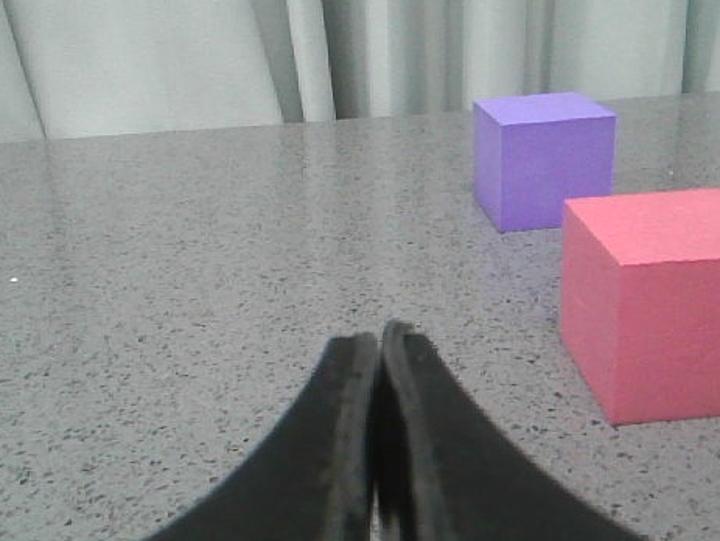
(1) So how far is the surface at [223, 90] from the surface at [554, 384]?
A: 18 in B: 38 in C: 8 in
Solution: A
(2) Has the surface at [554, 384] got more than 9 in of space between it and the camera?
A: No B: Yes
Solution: B
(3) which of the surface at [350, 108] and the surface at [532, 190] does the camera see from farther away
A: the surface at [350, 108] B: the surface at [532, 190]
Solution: A
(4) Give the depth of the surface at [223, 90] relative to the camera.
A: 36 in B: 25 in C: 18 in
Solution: B
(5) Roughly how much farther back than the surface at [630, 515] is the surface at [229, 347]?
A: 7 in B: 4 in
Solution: B
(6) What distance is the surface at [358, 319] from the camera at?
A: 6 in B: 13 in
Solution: B
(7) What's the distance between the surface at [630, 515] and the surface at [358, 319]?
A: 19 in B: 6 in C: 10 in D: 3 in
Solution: B
